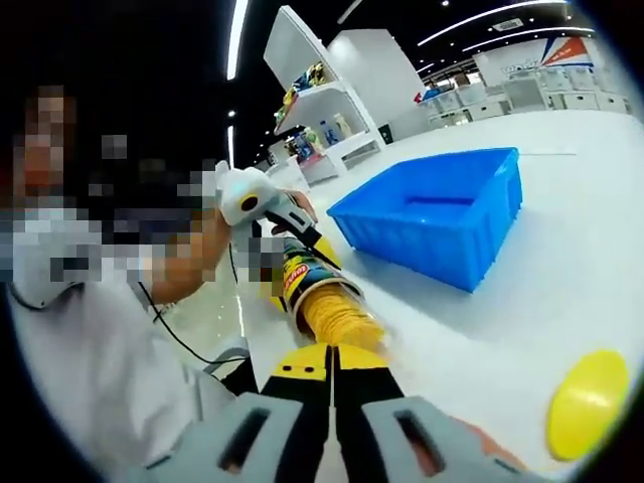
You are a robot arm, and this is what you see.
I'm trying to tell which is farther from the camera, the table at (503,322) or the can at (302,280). The can.
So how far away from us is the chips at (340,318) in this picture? 13.5 cm.
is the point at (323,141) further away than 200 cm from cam No.
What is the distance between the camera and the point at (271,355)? 21.5 cm.
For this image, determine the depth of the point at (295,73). 123.8 cm.
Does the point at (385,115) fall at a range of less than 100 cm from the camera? No.
